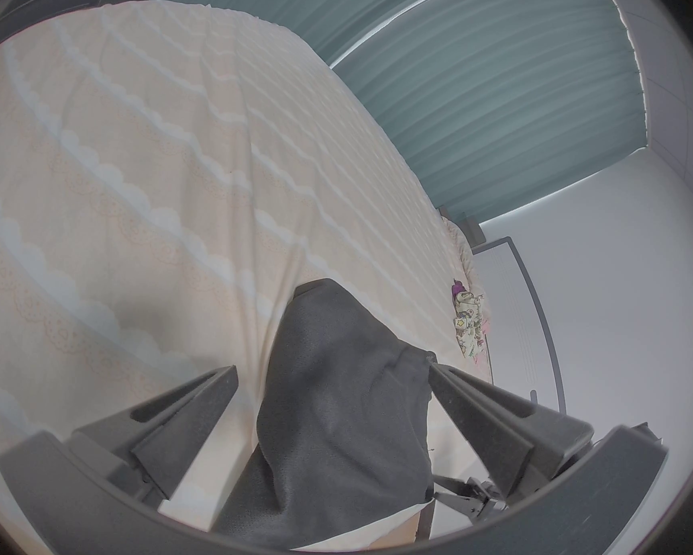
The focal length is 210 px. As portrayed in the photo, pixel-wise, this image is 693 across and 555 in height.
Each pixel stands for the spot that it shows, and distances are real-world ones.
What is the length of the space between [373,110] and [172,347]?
1609mm

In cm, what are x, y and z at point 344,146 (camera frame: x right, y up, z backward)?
(-0.2, 29.7, -42.1)

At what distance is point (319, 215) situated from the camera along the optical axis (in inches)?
9.99

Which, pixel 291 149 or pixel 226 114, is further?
pixel 291 149

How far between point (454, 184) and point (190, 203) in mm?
1910

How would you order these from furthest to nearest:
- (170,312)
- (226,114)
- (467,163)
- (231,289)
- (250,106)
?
(467,163)
(250,106)
(226,114)
(231,289)
(170,312)

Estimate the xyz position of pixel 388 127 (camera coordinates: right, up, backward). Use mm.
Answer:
(307, 1046, -1246)

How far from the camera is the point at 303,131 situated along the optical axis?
29.8cm

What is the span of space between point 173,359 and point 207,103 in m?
0.248

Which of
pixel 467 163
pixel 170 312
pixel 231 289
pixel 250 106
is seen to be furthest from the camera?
pixel 467 163

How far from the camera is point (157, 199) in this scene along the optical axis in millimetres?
105

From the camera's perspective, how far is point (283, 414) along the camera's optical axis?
121mm

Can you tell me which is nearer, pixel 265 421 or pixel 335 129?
pixel 265 421

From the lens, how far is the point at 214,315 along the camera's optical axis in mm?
121

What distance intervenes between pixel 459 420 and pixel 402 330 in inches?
10.85

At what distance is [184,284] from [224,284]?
2.9 cm

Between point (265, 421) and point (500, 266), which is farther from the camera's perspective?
point (500, 266)

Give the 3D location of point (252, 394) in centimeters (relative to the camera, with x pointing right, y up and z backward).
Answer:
(-6.3, -8.1, -12.4)

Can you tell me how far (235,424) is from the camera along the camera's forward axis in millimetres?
107

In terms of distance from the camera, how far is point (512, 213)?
158.2 cm

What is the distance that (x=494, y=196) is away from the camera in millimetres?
1580

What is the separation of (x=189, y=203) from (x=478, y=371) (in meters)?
1.167

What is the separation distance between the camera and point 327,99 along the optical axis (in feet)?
1.562
